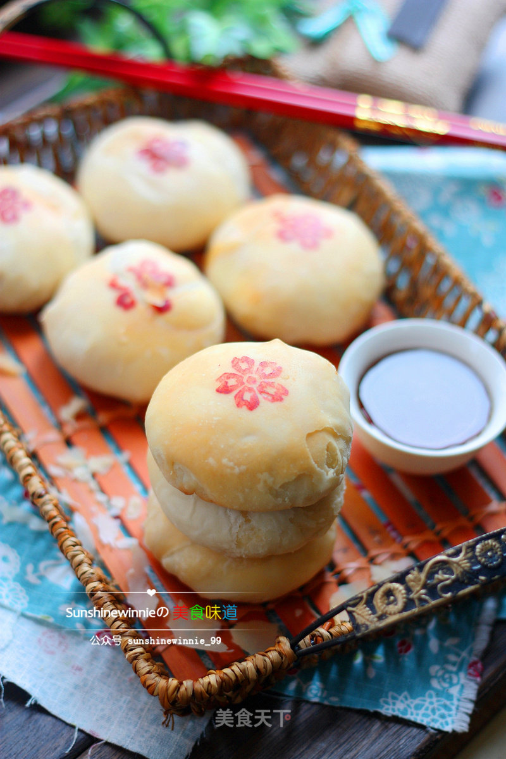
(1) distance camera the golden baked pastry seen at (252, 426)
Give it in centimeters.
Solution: The depth is 25.7 centimeters.
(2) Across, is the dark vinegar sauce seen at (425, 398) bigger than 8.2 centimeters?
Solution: Nope
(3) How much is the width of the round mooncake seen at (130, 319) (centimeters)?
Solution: Close to 6.6 centimeters.
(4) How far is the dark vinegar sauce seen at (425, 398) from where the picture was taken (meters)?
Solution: The camera is 0.330 meters from the dark vinegar sauce seen at (425, 398).
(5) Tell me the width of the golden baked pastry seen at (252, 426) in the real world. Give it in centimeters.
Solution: 6.0 centimeters wide.
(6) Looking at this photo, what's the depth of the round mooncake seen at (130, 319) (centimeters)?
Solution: About 33.4 centimeters from the camera.
